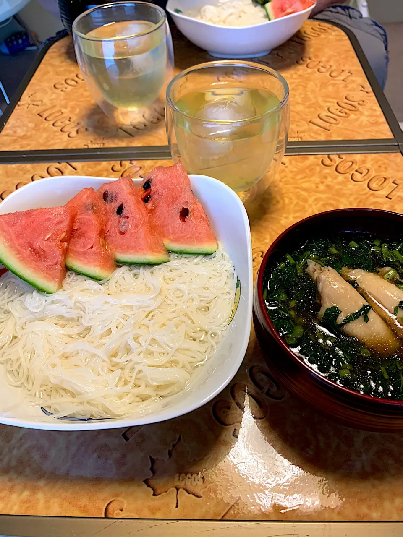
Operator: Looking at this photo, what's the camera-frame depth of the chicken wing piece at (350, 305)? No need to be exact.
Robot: 31 cm
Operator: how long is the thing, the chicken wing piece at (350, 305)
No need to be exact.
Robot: 7 cm
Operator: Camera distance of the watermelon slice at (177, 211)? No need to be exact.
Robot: 37 cm
